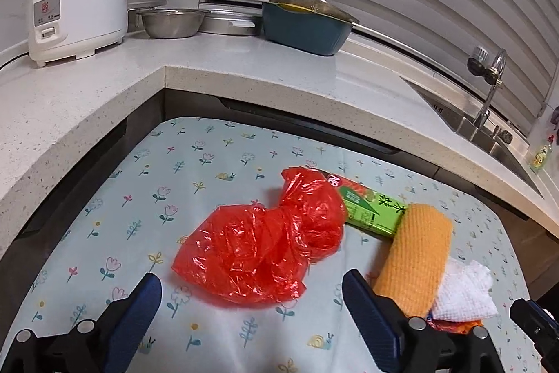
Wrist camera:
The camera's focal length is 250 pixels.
the red plastic bag breadth: 77 millimeters.
depth at the orange cloth at x=413, y=270: 175 millimeters.
